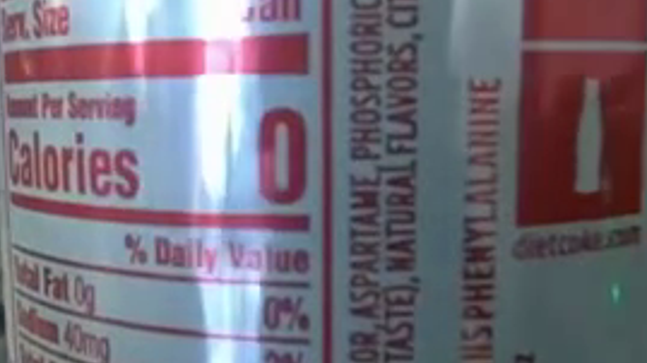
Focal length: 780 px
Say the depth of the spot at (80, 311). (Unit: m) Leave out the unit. 0.065
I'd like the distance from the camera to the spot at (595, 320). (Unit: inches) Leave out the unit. 2.6
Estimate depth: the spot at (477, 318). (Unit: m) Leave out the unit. 0.062
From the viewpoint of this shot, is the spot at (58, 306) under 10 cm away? Yes.
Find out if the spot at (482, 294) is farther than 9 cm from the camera No.
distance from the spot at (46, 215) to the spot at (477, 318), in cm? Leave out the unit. 3.7
